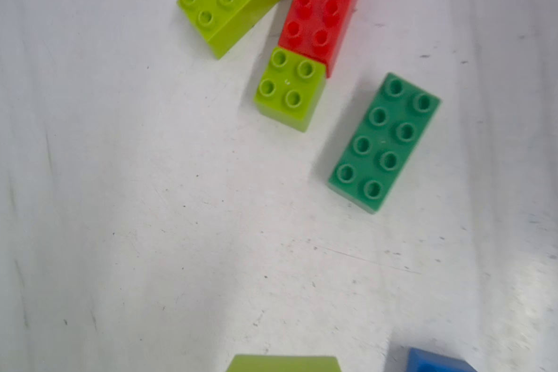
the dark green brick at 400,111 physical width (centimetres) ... 3
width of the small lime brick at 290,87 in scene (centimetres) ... 3
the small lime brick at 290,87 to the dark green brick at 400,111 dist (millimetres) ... 57
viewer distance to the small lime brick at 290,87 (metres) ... 0.17
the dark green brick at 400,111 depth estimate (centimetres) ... 16
